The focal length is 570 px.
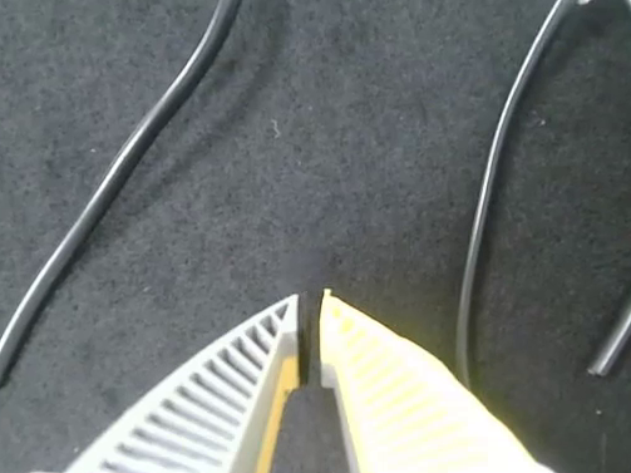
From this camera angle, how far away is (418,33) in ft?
0.453

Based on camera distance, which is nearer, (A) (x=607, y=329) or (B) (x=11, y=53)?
(A) (x=607, y=329)

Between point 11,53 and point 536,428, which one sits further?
point 11,53

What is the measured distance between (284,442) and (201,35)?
0.102 metres

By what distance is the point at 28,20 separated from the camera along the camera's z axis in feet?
0.495

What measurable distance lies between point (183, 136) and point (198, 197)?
0.053ft

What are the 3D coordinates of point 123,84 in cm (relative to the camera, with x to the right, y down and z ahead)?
(-4.9, -3.9, 14.7)

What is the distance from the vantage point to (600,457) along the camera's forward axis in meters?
0.128

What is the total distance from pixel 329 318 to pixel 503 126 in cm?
6.0

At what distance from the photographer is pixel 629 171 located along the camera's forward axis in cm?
13.0

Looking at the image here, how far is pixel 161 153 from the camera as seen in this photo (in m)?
0.145

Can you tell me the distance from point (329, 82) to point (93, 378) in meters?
0.093

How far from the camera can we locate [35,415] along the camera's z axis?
0.145m

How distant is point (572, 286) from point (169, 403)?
0.301 feet

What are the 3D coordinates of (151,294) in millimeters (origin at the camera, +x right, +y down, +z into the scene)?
(-41, 14, 143)

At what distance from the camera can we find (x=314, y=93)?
0.140 metres

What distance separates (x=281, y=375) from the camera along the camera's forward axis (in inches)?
4.27

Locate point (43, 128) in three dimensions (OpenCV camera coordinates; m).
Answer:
(-0.070, -0.028, 0.149)

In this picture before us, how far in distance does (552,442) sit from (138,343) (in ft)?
0.329

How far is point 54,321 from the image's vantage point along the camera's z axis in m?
0.146
